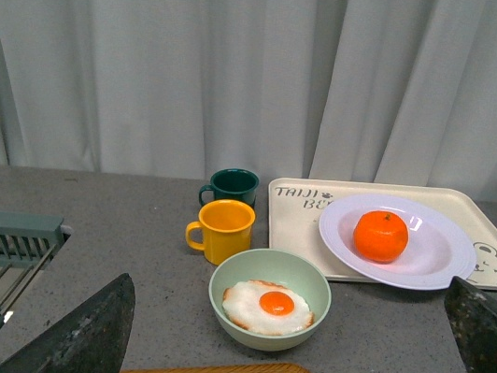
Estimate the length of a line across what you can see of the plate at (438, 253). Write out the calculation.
Actual size ~ 22.7 cm
Edges: (319, 218), (474, 264)
Size in the image = sqrt((474 - 319)**2 + (264 - 218)**2) = 162 px
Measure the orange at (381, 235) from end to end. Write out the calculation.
Actual size ~ 7.3 cm
Edges: (355, 227), (406, 244)
Size in the image = sqrt((406 - 355)**2 + (244 - 227)**2) = 54 px
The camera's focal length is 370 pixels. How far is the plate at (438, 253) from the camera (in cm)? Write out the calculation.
Depth = focal length * actual size / size in the image = 370 * 22.7 / 162 = 51.8 cm
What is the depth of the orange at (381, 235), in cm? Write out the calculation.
Depth = focal length * actual size / size in the image = 370 * 7.3 / 54 = 50.0 cm
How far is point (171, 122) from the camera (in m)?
0.667
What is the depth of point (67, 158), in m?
0.723
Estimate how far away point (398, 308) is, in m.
0.476
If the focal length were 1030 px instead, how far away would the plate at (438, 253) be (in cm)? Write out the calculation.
Depth = focal length * actual size / size in the image = 1030 * 22.7 / 162 = 144.3 cm
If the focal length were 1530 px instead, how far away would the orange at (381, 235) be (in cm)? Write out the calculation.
Depth = focal length * actual size / size in the image = 1530 * 7.3 / 54 = 206.8 cm
